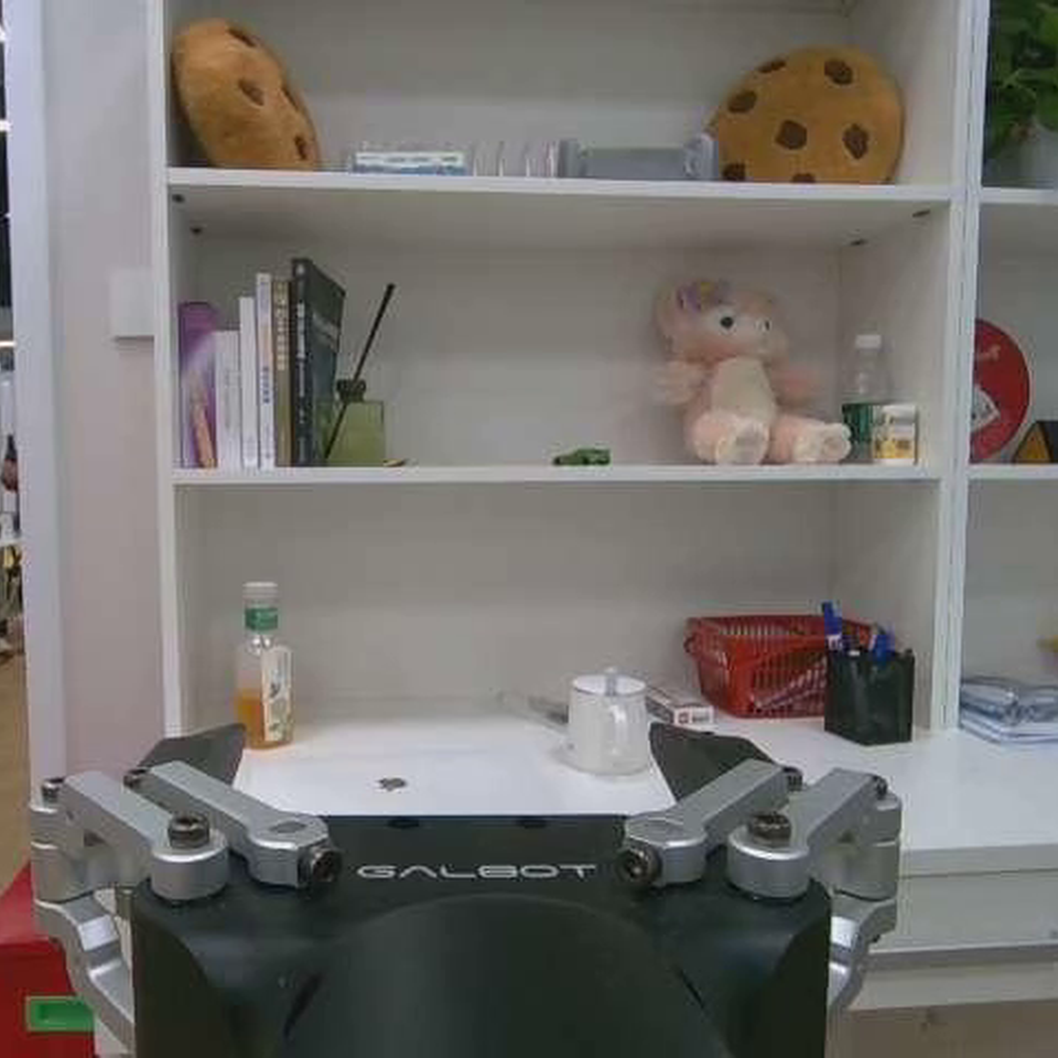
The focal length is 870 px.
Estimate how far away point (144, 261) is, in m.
1.246
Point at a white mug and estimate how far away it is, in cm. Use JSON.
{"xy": [609, 721], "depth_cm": 96.3}
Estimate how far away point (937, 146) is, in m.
1.102
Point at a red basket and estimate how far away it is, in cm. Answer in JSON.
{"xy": [761, 662], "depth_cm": 117.3}
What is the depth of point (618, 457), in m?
1.317
